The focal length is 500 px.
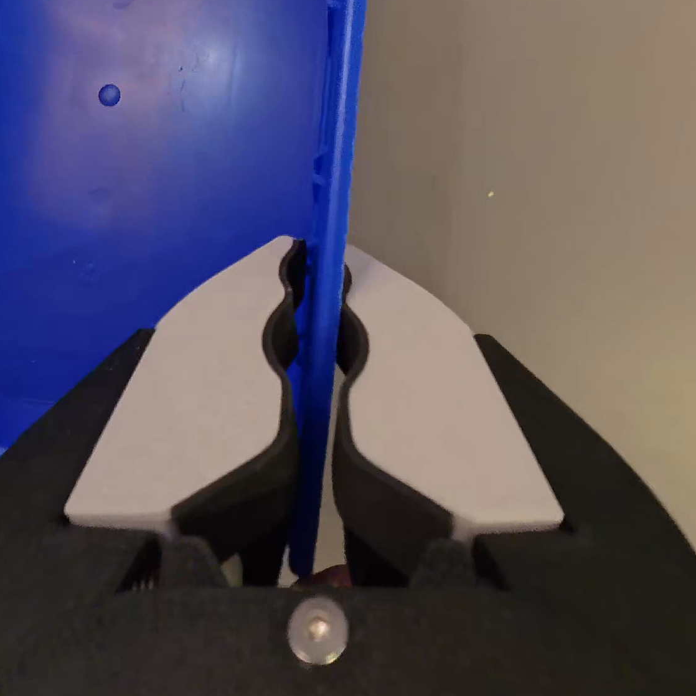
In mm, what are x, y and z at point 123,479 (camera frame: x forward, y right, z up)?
(68, -30, -17)

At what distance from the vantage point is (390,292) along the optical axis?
10.4 cm

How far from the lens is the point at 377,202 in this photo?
0.652 ft

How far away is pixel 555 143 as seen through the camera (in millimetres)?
196

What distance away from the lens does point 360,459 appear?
0.073 m

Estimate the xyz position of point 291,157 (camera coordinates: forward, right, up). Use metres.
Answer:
(0.195, -0.024, 0.080)

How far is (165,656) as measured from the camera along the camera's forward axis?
50 millimetres

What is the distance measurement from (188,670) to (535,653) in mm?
33

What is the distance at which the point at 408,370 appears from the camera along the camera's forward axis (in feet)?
0.285

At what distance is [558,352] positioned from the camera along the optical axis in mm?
201

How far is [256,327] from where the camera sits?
9.3cm

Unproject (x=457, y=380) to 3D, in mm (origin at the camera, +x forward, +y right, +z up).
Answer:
(86, 18, -4)

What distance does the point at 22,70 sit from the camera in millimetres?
193
